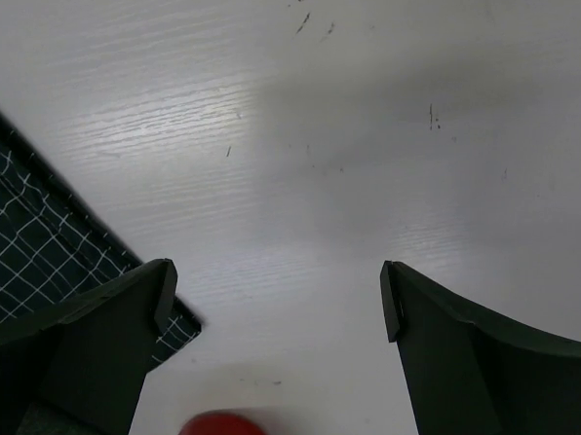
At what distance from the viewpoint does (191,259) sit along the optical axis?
0.251m

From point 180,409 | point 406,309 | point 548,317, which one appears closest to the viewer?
point 406,309

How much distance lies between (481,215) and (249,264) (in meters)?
0.146

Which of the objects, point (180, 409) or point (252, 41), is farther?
point (180, 409)

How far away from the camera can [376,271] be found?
0.804 feet

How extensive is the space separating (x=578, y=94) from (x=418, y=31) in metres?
0.092

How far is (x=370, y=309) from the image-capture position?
25.6 centimetres

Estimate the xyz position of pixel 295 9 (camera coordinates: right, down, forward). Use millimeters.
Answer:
(3, -107, 195)

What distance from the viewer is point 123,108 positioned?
0.715 ft

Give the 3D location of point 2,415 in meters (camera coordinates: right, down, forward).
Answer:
(-0.051, 0.035, 0.067)

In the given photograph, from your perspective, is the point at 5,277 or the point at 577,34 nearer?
the point at 577,34

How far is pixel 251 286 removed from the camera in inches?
10.05

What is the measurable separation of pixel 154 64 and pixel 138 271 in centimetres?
13.1

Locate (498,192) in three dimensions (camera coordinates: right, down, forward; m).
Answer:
(0.121, -0.015, 0.221)

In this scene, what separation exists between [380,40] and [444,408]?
17.4 centimetres

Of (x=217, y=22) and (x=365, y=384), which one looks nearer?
(x=217, y=22)

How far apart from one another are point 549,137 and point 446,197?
6.2cm

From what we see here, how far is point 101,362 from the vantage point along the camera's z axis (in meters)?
0.099

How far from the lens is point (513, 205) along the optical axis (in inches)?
8.80

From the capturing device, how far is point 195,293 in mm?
260

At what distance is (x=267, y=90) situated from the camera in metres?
0.210

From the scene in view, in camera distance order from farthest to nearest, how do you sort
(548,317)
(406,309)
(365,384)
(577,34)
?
1. (365,384)
2. (548,317)
3. (577,34)
4. (406,309)

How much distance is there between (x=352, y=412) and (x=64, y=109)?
28.5cm
